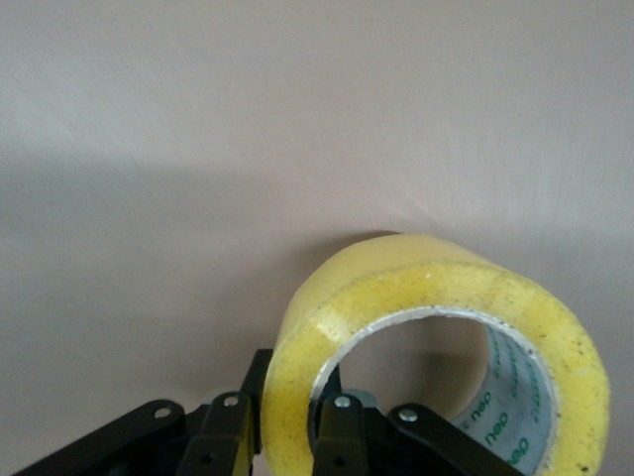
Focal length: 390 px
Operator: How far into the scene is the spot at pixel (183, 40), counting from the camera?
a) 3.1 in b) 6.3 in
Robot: b
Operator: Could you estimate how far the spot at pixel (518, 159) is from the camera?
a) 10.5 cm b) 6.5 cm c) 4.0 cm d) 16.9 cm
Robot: d
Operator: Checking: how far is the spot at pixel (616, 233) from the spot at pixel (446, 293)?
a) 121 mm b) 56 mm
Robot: a
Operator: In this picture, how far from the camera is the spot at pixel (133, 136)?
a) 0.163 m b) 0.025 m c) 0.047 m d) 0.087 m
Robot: a
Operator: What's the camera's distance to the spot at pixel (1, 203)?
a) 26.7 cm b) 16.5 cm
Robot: b
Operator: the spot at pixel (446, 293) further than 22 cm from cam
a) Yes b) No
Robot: b
